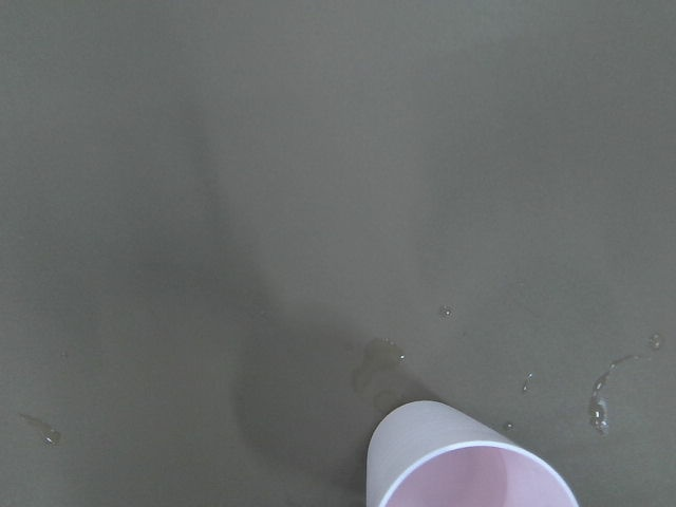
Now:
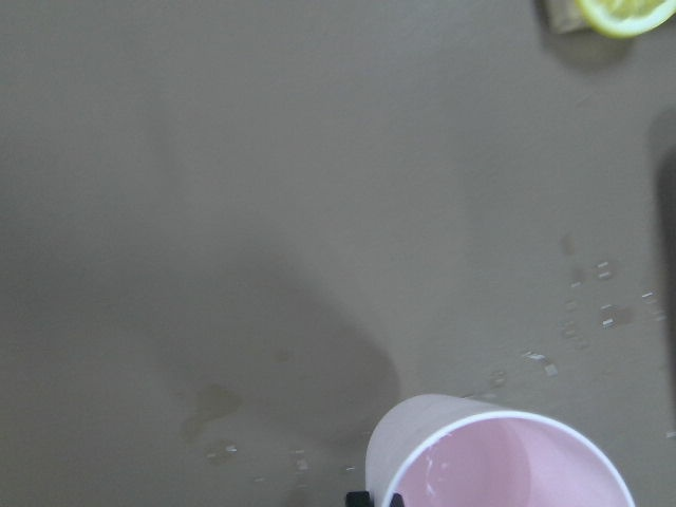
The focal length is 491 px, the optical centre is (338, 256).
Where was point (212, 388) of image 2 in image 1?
[381, 342]
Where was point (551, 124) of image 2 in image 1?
out of view
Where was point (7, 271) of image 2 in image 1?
[199, 228]
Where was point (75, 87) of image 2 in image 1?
[261, 58]
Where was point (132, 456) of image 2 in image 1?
[307, 405]
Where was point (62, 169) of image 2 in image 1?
[249, 134]
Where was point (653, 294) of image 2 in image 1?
out of view
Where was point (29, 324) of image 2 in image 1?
[217, 278]
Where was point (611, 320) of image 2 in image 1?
out of view
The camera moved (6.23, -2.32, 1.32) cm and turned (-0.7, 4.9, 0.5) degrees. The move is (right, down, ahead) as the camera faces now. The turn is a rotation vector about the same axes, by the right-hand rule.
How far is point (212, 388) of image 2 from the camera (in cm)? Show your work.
Same point in image 1: (381, 342)
Lens distortion: small
Without the rotation = (381, 342) rotated by (0.7, -4.9, -0.5) degrees = (340, 335)
Parallax in x = 340 − 212 = 128 px
Pixels from centre = 340 − 338 = 2 px
Depth = (focal length × move right − pixels from centre × move ahead) ÷ parallax = (491 × 6.23 − 2 × 1.32) ÷ 128 = (3058.93 − 2.64) ÷ 128 = 3056.29 ÷ 128 = 23.9 cm
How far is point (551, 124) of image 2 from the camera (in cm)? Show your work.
Same point in image 1: out of view, so can't triangulate
Depth ≈ 26.7 cm
